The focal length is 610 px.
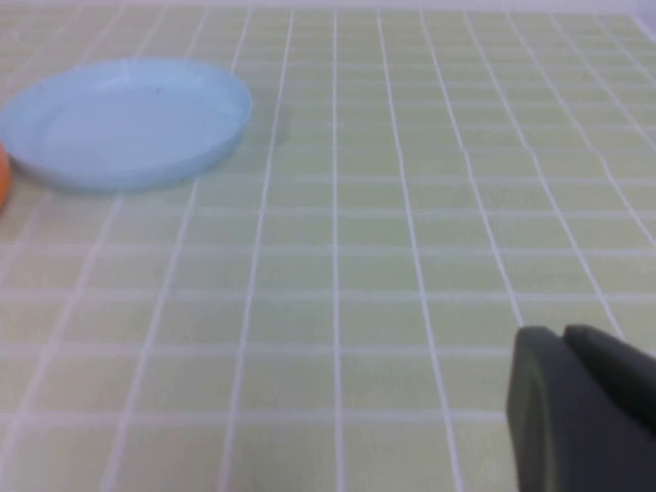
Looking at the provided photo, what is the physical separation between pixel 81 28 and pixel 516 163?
0.43 m

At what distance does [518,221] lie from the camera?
0.38m

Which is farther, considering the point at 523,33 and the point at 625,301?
the point at 523,33

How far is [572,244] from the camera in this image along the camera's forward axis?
1.204 feet

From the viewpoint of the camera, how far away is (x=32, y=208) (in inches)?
14.94

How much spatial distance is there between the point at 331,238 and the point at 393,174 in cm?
8.3

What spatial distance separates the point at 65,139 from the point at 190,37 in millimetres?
207

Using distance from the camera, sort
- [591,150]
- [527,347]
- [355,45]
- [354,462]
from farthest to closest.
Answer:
[355,45]
[591,150]
[354,462]
[527,347]

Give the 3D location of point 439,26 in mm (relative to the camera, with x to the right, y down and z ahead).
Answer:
(123, -233, 636)

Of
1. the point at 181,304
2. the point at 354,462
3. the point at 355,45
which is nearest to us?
the point at 354,462

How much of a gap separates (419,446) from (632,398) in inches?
7.07

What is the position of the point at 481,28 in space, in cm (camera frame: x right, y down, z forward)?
(16.5, -23.0, 63.5)

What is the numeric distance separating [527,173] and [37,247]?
12.40 inches

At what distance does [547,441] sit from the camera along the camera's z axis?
0.08m

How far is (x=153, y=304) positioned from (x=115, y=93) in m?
0.25

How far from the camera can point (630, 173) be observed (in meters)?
0.43

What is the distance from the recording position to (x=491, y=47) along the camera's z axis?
59.6 centimetres

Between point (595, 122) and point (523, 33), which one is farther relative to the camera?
point (523, 33)

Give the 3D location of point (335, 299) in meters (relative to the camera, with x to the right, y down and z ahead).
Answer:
(0.009, 0.025, 0.326)

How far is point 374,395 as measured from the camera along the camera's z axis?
0.28 metres

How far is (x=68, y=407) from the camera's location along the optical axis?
10.67 inches

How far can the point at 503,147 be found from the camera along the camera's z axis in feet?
1.48

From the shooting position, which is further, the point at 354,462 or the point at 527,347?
the point at 354,462
